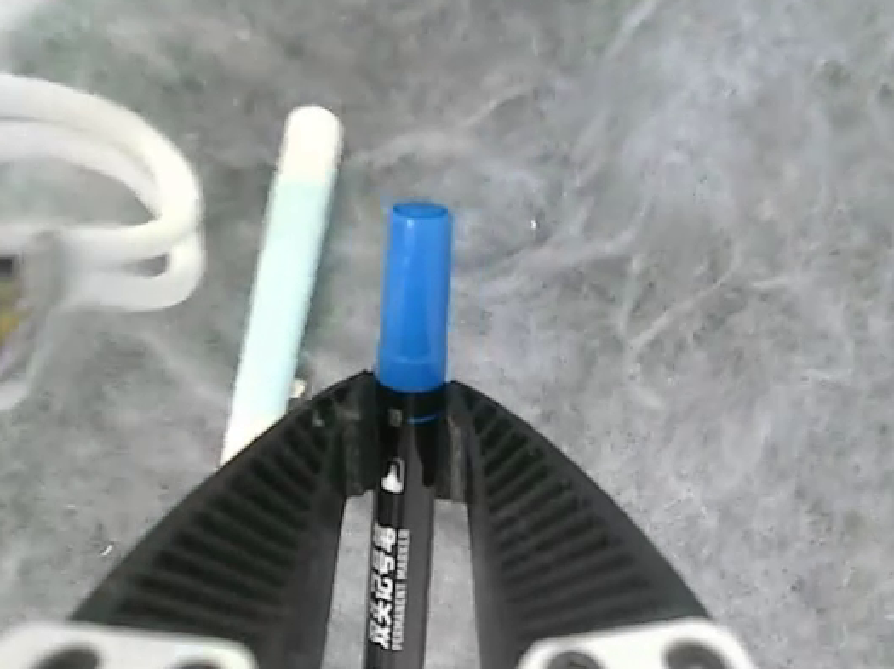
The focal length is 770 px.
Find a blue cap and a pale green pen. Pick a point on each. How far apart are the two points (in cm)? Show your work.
Blue cap: pixel (418, 295), depth ~ 11.8 cm
Pale green pen: pixel (281, 288), depth ~ 16.7 cm
Difference across the image ~ 3.3 cm
Depth difference = 16.7 - 11.8 = 4.9 cm
Total distance = sqrt(difference across the image**2 + depth difference**2) = sqrt(3.3**2 + 4.9**2) = 5.9 cm
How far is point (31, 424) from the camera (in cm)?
18.1
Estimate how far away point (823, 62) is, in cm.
16.2
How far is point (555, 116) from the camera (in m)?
0.162
